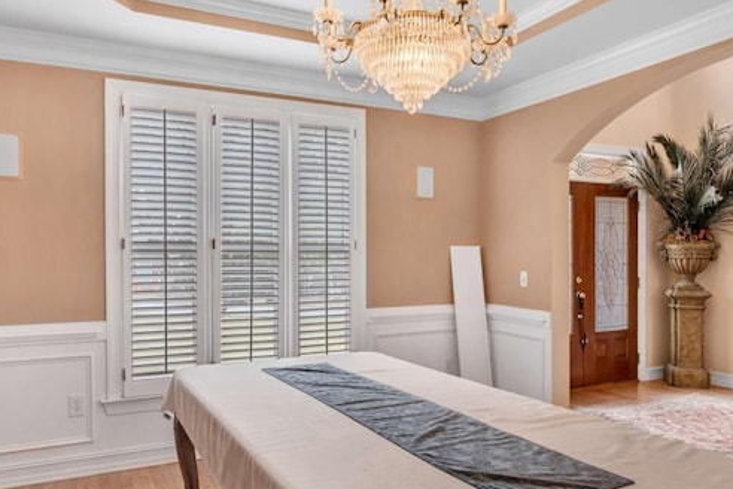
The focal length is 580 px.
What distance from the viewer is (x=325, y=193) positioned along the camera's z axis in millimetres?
4271

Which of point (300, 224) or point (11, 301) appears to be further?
point (300, 224)

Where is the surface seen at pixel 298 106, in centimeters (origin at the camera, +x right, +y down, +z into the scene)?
(-48, -98, 420)

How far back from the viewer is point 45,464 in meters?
3.46

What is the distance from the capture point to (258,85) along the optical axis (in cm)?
409

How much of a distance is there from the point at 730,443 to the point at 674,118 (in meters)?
3.63

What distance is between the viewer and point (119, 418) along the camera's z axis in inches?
144

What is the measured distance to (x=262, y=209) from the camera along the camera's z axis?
13.3 feet

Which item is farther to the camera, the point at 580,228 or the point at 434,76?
the point at 580,228

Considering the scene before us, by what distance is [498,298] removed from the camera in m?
4.72

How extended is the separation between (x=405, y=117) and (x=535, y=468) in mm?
3482

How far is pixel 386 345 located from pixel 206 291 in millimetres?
1459

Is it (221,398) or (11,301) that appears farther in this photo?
(11,301)

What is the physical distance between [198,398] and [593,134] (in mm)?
3187

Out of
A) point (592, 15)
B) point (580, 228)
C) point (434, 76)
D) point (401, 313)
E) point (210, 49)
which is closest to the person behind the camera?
point (434, 76)

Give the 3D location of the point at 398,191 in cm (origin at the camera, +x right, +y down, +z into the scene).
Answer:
(25, -41, 457)

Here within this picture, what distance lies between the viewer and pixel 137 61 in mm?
3764

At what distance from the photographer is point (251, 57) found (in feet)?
12.8

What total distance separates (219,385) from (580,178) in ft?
14.9

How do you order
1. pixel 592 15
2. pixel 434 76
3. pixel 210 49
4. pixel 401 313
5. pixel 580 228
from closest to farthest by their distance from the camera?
1. pixel 434 76
2. pixel 592 15
3. pixel 210 49
4. pixel 401 313
5. pixel 580 228

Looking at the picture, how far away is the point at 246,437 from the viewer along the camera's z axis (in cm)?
179

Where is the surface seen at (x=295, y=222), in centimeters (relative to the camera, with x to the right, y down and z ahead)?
(-50, -15, 416)

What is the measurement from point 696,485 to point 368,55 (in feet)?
5.87
